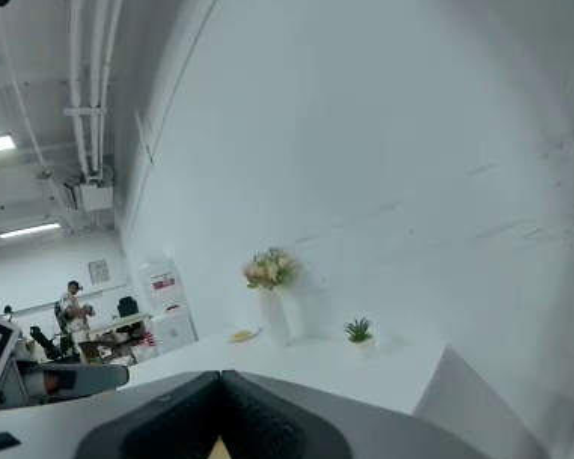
Prompt: how far away is the spot at pixel (125, 221) from the camera in this shot
In cm, please. No need to be exact.
Response: ~319 cm

Prompt: what is distance of the spot at pixel (427, 336) to the camera
In cm, please. No need to be exact.
Response: ~47 cm

Prompt: How far from the camera would you say the spot at pixel (410, 167) is, in cm? No need to be exact.
Response: ~47 cm

